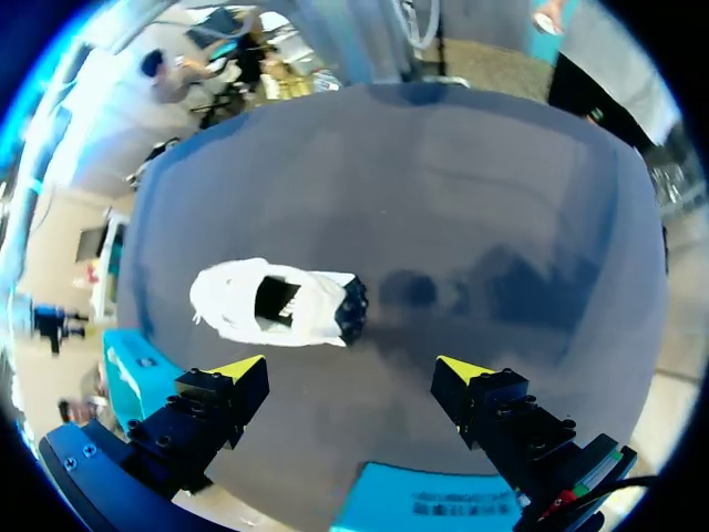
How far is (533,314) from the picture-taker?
0.761ft

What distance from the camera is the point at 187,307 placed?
16.08 inches

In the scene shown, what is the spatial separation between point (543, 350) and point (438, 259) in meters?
0.197

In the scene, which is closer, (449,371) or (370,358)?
(449,371)

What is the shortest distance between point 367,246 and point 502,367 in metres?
0.242

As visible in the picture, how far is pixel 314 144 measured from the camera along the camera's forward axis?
35.8 cm

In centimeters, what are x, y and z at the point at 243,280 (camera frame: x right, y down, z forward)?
(-12.5, 1.1, 24.9)

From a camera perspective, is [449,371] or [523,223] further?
[523,223]

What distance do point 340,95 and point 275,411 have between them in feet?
1.897

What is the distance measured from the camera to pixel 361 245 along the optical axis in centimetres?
31.1

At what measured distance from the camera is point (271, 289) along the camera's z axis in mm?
296

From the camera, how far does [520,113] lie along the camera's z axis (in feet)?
0.842

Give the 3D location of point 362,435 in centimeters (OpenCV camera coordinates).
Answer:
(1.5, 23.2, 27.5)

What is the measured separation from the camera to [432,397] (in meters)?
0.257

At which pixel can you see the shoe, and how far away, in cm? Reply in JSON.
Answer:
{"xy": [278, 305], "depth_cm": 29.2}

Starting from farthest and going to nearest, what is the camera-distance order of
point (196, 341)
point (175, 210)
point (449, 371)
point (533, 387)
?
point (175, 210) → point (196, 341) → point (533, 387) → point (449, 371)

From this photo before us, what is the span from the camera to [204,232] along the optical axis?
41.5 cm

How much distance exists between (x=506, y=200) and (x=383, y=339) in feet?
0.829
